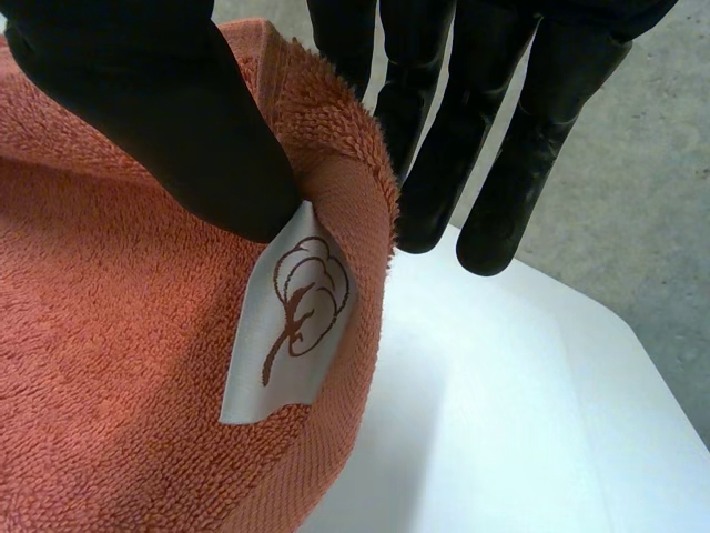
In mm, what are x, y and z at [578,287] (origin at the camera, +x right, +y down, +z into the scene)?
(331, 35, 632)

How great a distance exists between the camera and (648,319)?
620 millimetres

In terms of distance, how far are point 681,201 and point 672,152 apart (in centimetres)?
6.5

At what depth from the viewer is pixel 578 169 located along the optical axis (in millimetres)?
588

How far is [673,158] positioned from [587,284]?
0.642 ft

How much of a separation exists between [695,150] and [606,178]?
10.0 cm

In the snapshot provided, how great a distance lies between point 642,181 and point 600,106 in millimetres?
114

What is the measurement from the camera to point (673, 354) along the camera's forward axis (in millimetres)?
623

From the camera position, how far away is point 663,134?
544 mm

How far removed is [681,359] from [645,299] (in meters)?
0.105

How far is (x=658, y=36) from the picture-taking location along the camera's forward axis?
51.5 cm

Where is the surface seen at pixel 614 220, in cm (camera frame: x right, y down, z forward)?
(36.0, -5.8, 59.3)

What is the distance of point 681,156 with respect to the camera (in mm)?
545

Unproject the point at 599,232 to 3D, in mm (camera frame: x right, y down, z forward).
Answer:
(346, -42, 604)

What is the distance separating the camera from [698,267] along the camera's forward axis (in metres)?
0.579

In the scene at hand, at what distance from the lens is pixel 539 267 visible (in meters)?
0.639

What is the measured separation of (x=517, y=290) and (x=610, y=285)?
0.196 metres

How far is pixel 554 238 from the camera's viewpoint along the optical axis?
2.046 ft
